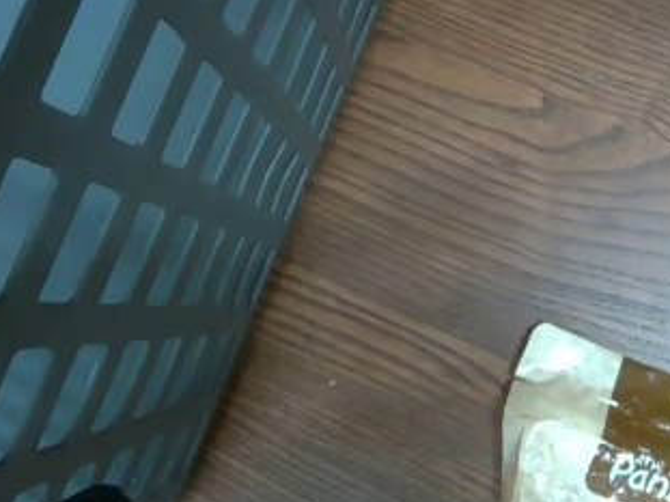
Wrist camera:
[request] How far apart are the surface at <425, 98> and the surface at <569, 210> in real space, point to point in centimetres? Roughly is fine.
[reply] roughly 9 cm
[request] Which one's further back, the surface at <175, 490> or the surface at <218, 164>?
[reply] the surface at <175, 490>
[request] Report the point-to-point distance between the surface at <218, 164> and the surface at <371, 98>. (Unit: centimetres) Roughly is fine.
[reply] roughly 14 cm
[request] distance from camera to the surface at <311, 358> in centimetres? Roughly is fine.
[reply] roughly 34 cm
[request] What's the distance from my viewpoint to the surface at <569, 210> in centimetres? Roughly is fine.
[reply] roughly 31 cm
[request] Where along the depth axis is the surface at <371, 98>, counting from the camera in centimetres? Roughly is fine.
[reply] roughly 34 cm
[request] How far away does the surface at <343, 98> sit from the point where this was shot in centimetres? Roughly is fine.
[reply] roughly 35 cm
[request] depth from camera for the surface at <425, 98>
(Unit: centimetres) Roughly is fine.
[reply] roughly 34 cm
